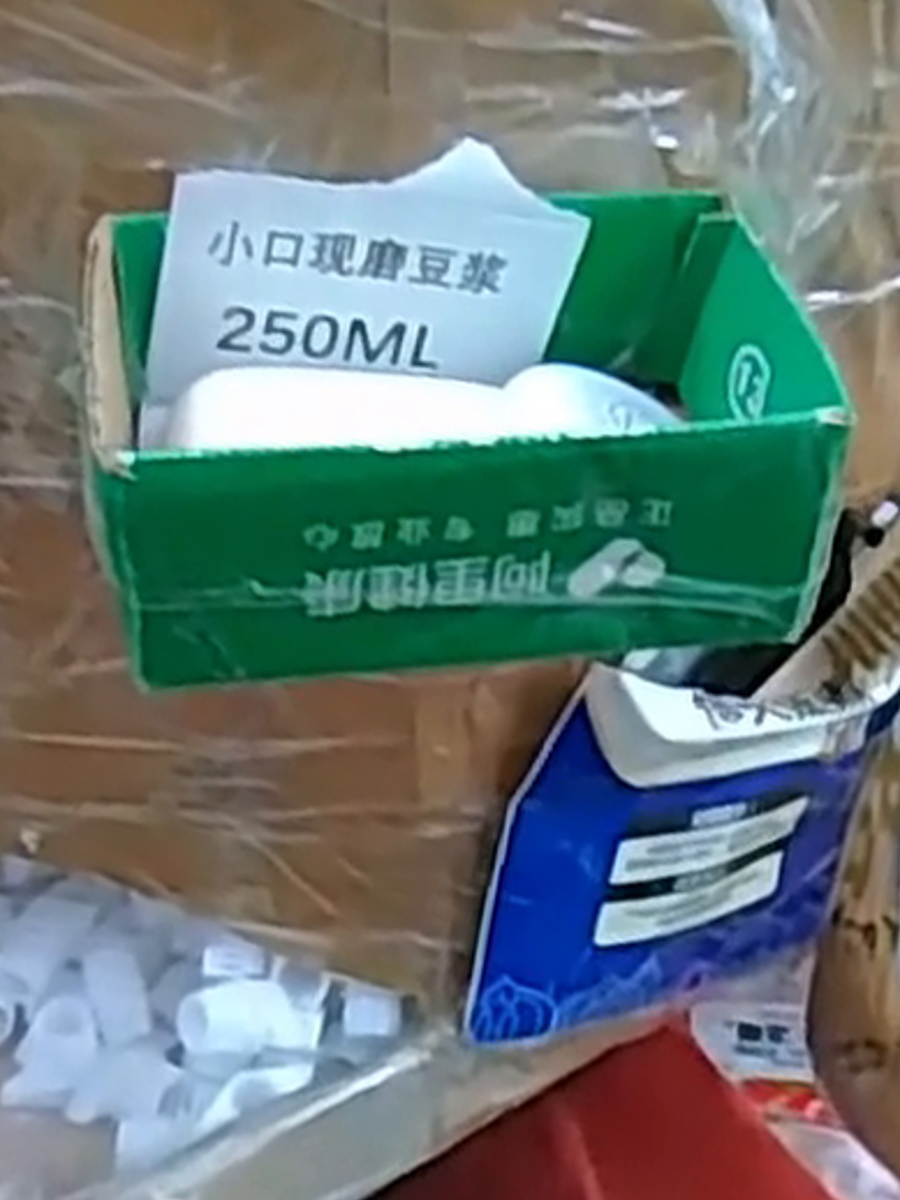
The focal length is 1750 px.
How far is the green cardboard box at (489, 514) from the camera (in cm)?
38.0
